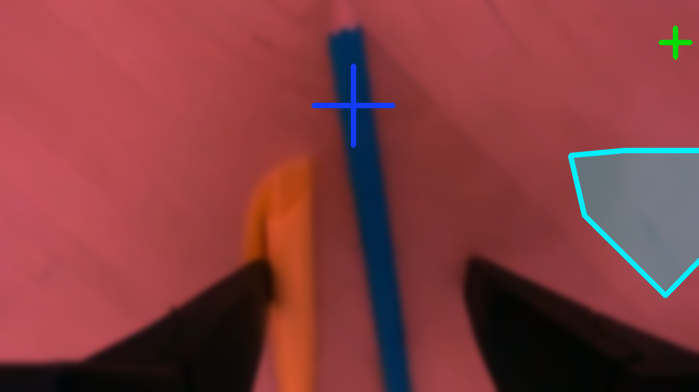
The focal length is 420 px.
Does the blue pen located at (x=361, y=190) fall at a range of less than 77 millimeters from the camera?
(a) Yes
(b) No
(b) No
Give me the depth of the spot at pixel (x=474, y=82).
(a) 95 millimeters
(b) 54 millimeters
(a) 95 millimeters
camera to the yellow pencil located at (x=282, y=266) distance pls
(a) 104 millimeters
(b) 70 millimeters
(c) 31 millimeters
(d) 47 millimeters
(a) 104 millimeters
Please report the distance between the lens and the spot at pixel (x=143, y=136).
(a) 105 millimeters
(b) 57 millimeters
(a) 105 millimeters
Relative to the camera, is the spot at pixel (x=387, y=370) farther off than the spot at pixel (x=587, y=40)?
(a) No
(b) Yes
(b) Yes
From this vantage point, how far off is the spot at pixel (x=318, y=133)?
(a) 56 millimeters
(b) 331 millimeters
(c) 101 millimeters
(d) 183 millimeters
(c) 101 millimeters
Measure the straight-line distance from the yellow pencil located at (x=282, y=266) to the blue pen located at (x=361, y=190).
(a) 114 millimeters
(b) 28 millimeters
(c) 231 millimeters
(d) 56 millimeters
(b) 28 millimeters
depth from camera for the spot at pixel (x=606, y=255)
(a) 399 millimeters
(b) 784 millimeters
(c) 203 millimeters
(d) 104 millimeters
(d) 104 millimeters
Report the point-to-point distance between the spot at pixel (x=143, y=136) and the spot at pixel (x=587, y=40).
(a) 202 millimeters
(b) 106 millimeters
(b) 106 millimeters
